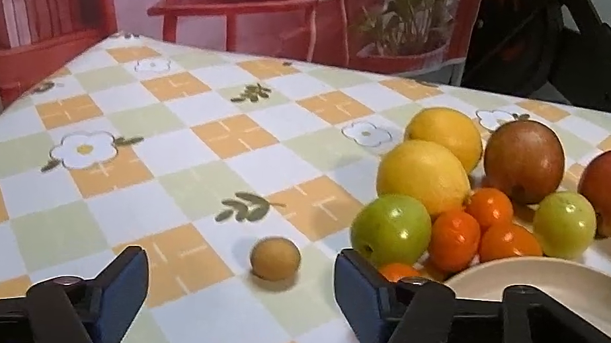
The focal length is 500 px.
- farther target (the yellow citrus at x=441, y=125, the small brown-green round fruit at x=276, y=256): yellow citrus
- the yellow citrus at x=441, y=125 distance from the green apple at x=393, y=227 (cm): 11.2
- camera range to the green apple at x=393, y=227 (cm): 26.5
